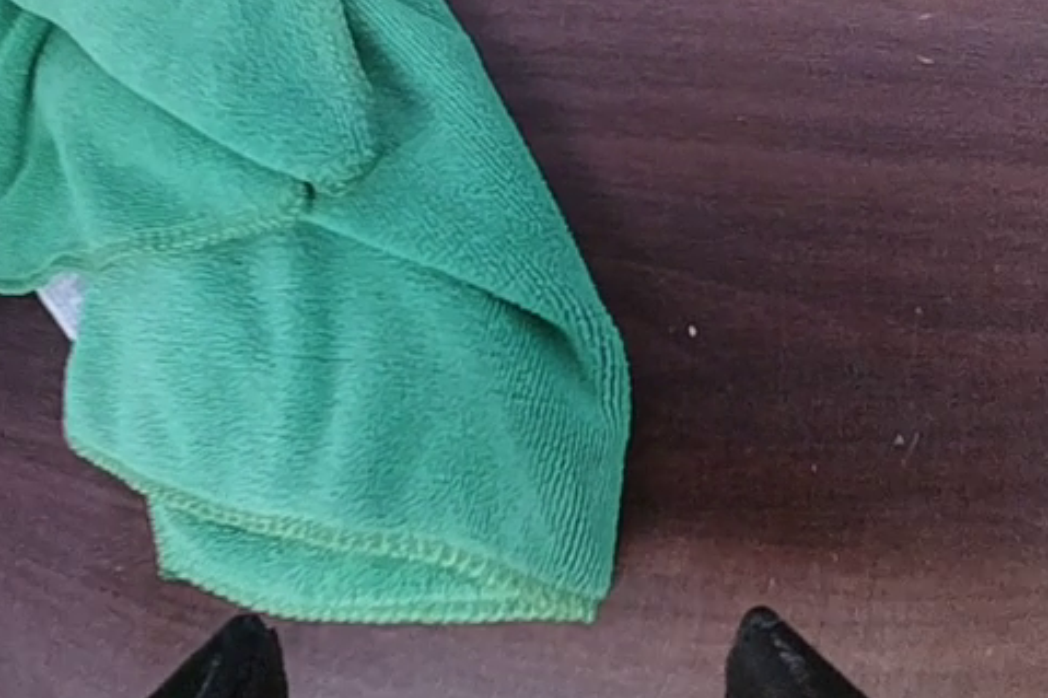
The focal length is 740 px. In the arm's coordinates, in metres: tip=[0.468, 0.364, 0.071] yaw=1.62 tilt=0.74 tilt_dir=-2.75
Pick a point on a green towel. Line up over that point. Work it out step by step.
Green towel: at (208, 99)
Where the gripper would land: (563, 602)
Gap right in the picture ≈ -0.068 m
Gap up in the picture ≈ 0.103 m
Picture right, in the arm's axes = (cos(yaw), sin(yaw)) = (cos(1.62), sin(1.62)) = (-0.049, 0.999)
Picture up, in the arm's axes = (-sin(yaw), cos(yaw)) = (-0.999, -0.049)
Move = gap right × picture right + gap up × picture up = -0.068 × (-0.049, 0.999) + 0.103 × (-0.999, -0.049) = (-0.100, -0.073) m
Target = tip + move = (0.468, 0.364) + (-0.100, -0.073) = (0.368, 0.291) m
Distance to move = √((-0.100)² + (-0.073)²) = 0.124 m
Lined up before the move (within 0.02 m)? 0.124 ≥ 0.02, so no
